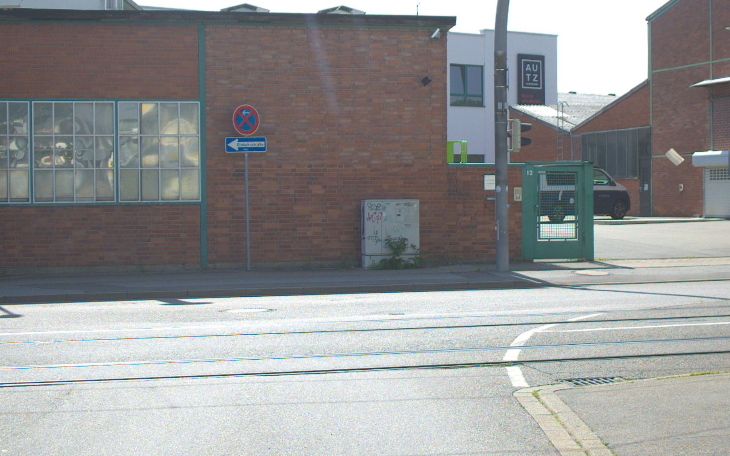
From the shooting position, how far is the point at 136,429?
829 centimetres

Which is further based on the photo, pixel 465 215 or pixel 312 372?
pixel 465 215

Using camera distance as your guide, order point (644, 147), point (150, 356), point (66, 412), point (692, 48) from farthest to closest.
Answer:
1. point (644, 147)
2. point (692, 48)
3. point (150, 356)
4. point (66, 412)

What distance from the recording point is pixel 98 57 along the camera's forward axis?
26698 millimetres

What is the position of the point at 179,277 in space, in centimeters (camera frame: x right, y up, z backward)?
(-326, -87, -2431)

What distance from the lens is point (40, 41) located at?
2648cm

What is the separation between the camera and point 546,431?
846 cm

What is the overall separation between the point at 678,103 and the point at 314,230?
2519cm

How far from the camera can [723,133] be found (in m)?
46.6

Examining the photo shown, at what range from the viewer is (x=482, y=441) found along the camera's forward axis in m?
8.06

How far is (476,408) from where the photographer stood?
30.0ft

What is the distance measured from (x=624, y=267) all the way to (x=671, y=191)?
23.4 m

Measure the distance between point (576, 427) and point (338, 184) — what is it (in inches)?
764

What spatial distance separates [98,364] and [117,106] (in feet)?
51.7

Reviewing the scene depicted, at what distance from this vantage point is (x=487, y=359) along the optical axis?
11835mm

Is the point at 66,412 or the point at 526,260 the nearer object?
the point at 66,412

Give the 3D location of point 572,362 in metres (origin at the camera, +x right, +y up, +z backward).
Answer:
(1.76, -1.13, -11.67)

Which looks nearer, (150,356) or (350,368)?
(350,368)

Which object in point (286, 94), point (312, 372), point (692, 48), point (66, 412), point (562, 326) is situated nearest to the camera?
point (66, 412)

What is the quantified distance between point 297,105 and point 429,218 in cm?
350

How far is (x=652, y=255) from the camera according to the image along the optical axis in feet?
99.2

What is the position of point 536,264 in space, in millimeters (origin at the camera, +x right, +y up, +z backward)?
(3386, -717, -27261)

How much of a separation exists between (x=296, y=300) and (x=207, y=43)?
9.34 metres
